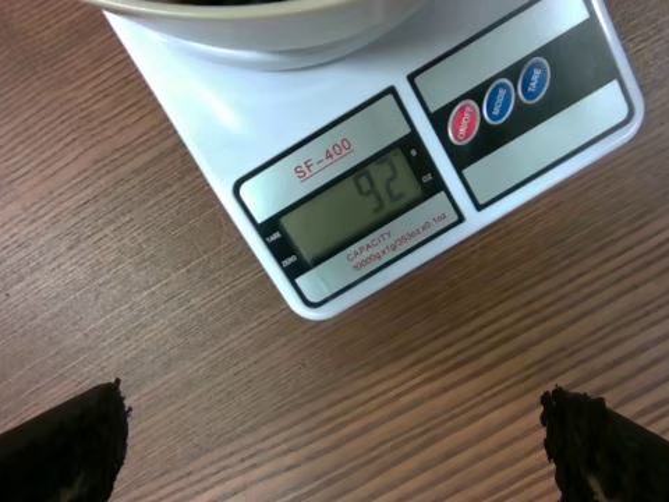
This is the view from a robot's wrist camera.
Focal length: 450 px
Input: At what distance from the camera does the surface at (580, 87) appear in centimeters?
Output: ~15.8cm.
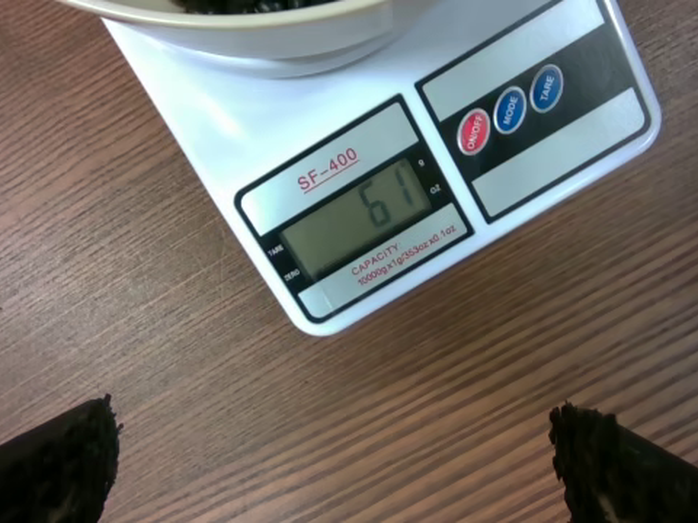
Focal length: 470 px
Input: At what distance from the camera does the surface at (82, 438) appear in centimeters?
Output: ~8.3cm.
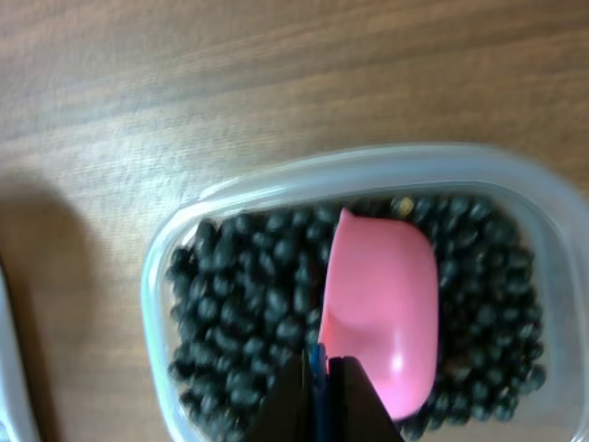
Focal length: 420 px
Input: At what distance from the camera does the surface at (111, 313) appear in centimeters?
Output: ~27.4cm.
